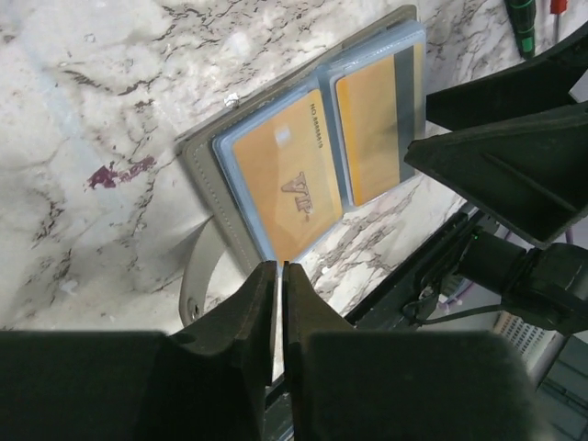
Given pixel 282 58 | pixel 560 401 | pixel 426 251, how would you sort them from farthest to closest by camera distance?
pixel 560 401, pixel 426 251, pixel 282 58

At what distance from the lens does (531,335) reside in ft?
2.568

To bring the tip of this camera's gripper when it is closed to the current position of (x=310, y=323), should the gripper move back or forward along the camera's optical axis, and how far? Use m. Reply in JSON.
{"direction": "back", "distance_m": 0.067}

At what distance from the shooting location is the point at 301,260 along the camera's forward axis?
241mm

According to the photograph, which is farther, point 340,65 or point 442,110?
point 442,110

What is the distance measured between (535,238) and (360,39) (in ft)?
0.447

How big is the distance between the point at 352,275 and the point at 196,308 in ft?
0.526

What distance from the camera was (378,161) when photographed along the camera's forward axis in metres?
0.214

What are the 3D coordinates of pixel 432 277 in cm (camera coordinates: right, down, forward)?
(15.4, 6.0, 41.0)

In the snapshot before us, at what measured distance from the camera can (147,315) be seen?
0.570 feet

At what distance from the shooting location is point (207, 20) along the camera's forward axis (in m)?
0.136

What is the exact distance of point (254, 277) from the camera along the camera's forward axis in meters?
0.120

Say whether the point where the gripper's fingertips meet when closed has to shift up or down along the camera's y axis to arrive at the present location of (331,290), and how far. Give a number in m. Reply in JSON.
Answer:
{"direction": "down", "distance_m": 0.033}

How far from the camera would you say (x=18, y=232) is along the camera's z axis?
12.3cm

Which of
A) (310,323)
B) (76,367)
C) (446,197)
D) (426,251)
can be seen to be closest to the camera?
(76,367)

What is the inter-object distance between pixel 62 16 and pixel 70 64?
0.043ft

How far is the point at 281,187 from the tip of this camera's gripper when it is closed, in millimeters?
50

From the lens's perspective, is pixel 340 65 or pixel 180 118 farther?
pixel 340 65

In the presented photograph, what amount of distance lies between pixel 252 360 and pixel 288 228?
0.121 meters

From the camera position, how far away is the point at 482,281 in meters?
0.417

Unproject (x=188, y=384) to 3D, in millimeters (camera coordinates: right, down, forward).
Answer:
(-14, 21, 46)

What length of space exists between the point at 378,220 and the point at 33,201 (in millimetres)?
228

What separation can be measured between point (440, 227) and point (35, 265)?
0.361 m

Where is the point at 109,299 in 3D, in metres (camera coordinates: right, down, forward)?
(-0.082, 0.033, 0.157)

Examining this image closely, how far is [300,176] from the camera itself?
18.8 centimetres

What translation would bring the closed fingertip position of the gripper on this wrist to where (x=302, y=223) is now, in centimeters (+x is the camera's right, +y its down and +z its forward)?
(1.0, -2.0, 5.5)

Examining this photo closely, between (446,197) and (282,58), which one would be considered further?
(446,197)
